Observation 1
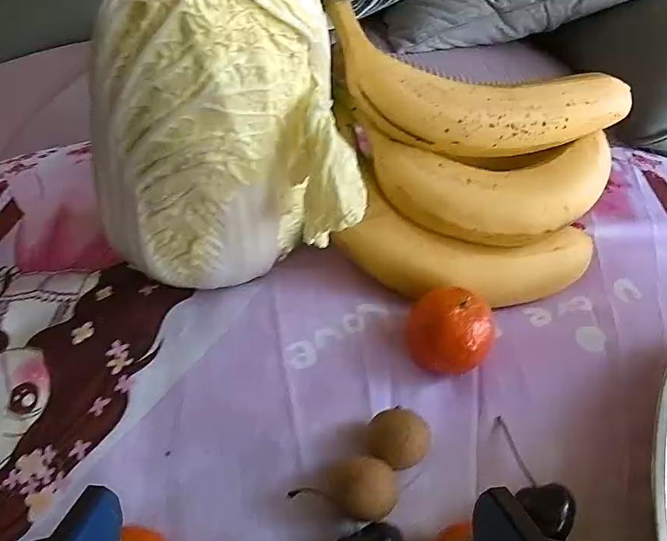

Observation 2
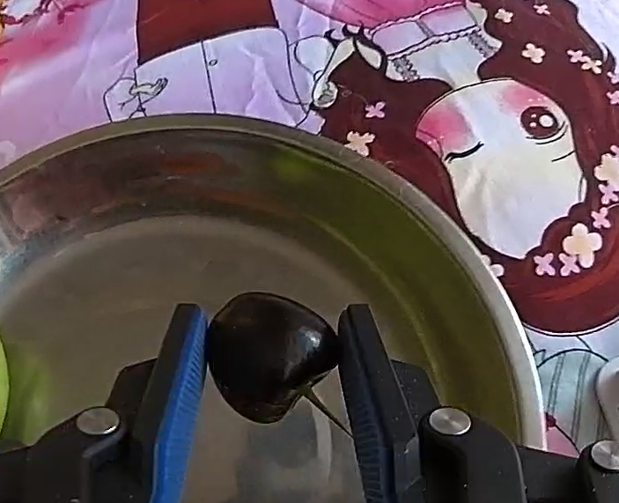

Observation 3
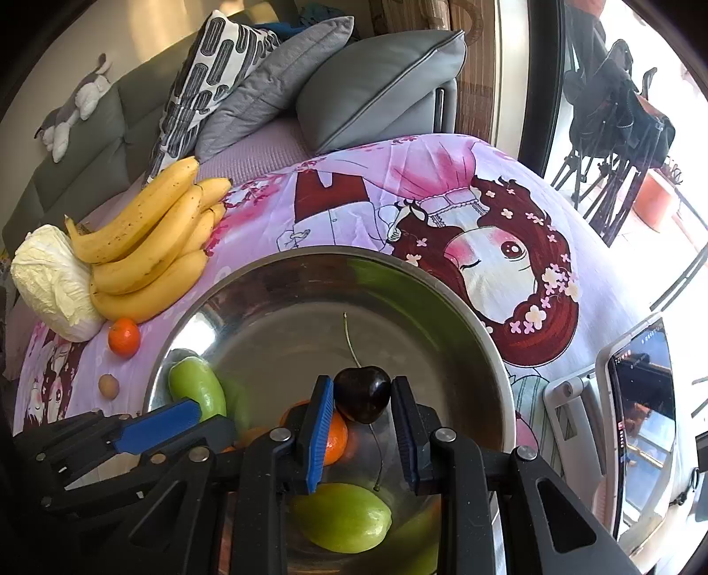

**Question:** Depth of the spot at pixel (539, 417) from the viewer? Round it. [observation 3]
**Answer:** 13 centimetres.

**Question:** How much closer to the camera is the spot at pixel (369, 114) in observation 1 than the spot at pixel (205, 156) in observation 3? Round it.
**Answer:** 19 centimetres.

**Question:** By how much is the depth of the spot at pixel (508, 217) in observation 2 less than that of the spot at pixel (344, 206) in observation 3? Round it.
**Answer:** 6 centimetres.

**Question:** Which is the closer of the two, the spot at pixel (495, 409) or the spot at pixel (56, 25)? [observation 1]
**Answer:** The spot at pixel (495, 409).

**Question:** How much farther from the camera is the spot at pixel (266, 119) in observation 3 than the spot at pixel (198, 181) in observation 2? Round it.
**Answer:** 21 centimetres.

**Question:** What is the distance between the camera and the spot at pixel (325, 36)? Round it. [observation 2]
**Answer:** 27 centimetres.

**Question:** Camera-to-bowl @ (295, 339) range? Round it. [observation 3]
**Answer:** 19 centimetres.

